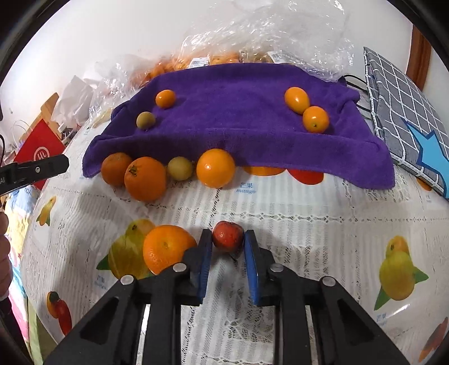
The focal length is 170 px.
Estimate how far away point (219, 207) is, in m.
0.146
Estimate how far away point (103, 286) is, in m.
0.112
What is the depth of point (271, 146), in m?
0.143
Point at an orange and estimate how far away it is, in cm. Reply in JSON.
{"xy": [165, 243], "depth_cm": 10.5}
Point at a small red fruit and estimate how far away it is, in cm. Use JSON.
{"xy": [226, 233], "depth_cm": 10.8}
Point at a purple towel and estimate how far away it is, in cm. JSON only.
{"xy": [233, 108], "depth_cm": 21.4}
